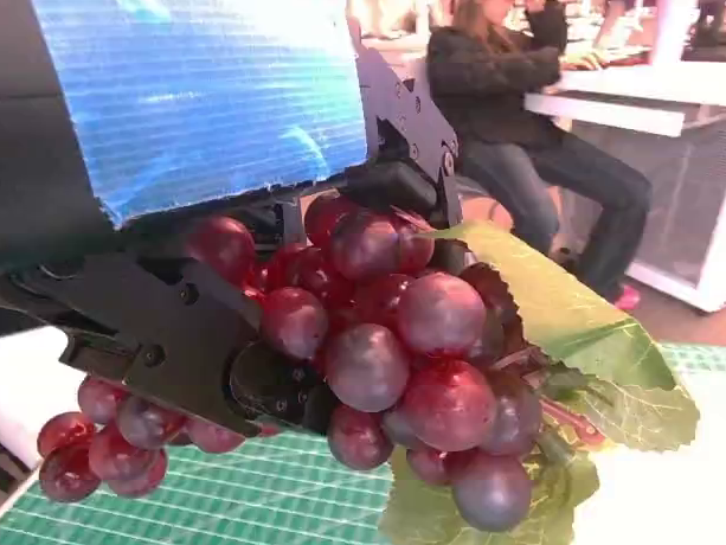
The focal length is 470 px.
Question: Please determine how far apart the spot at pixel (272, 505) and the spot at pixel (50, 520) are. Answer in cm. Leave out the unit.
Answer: 12.4

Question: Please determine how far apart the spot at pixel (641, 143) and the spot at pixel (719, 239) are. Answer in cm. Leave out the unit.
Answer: 40.6

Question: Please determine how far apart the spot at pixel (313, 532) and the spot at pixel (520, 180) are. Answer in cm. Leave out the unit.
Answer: 125.4

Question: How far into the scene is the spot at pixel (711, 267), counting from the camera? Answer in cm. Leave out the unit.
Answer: 152.1

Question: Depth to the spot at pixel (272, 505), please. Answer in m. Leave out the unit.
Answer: 0.247

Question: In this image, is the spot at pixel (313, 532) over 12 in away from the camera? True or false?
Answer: False

